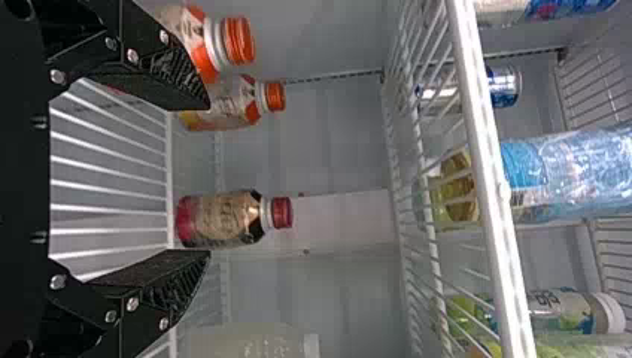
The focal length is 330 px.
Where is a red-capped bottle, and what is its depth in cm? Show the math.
Location: (224, 220)
Edges: (176, 226), (291, 212)
Size in pixels = √((291 − 176)² + (226 − 212)²) = 116 px
Real size ≈ 12.9 cm
Depth = focal length × real size / size in pixels = 330 × 12.9 / 116 = 36.7 cm
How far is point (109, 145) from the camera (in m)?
0.31
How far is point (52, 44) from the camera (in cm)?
10.0
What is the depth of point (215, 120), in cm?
39.3
